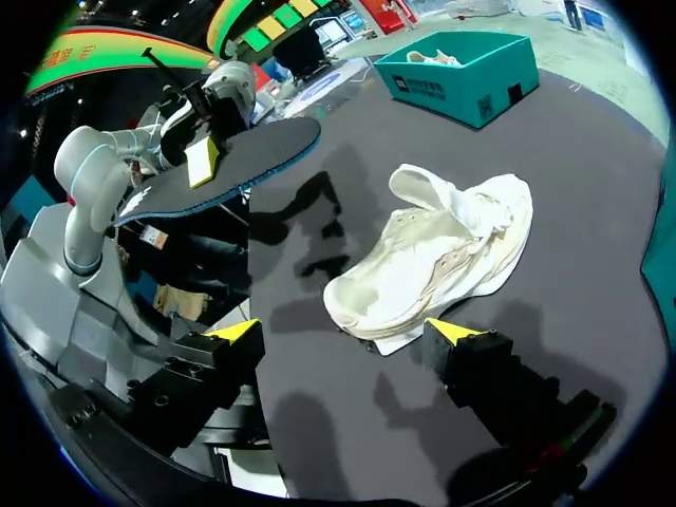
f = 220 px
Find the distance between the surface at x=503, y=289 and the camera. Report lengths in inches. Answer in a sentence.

The depth is 8.4 inches.

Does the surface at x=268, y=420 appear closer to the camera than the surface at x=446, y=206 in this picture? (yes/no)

No

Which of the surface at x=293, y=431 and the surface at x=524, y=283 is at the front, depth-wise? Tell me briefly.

Should be the surface at x=524, y=283.

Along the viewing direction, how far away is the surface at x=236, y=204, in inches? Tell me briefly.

Roughly 79.1 inches.

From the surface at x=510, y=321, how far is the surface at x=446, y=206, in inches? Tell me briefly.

Roughly 6.9 inches.

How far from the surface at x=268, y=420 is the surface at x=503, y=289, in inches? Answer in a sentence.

It's about 16.2 inches.

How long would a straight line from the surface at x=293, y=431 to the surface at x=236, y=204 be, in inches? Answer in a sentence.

My estimate is 83.4 inches.

